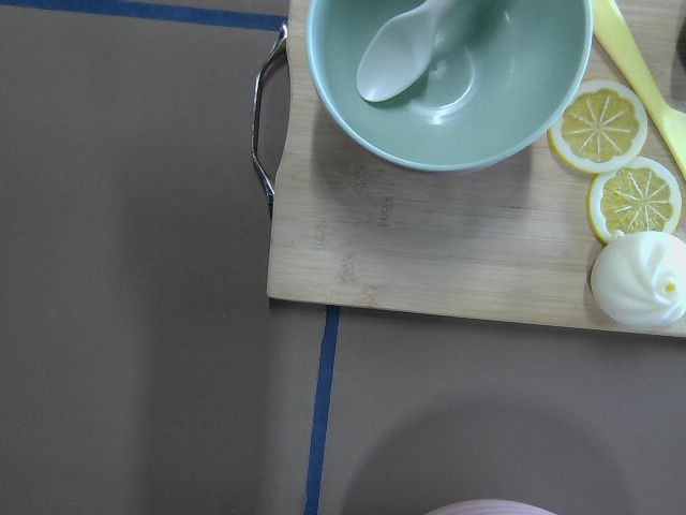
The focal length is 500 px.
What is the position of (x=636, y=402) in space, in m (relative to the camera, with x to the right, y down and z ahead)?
(0.193, 0.097, 0.328)

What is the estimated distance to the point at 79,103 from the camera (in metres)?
0.326

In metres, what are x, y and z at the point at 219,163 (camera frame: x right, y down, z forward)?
(-0.082, -0.061, 0.326)

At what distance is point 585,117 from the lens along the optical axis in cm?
31.2

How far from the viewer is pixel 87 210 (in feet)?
1.082

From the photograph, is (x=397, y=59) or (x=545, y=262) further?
(x=545, y=262)

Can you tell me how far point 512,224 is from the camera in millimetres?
318

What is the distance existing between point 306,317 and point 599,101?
233mm

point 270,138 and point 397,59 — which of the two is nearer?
point 397,59

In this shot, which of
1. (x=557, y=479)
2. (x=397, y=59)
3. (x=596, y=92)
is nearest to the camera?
(x=397, y=59)

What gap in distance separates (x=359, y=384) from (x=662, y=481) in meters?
0.213

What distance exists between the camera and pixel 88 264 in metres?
0.332

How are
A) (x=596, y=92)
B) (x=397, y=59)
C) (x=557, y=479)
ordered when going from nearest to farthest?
(x=397, y=59) → (x=596, y=92) → (x=557, y=479)

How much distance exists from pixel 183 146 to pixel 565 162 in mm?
247

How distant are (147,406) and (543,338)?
0.269m

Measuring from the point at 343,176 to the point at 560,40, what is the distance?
0.141m

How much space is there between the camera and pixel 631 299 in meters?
0.294

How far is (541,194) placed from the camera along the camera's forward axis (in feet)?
1.041

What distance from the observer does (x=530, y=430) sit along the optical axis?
0.330 meters

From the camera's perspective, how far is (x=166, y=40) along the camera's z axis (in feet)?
1.058

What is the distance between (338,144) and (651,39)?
0.209m

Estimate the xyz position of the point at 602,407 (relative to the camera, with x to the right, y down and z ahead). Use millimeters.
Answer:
(172, 100, 328)
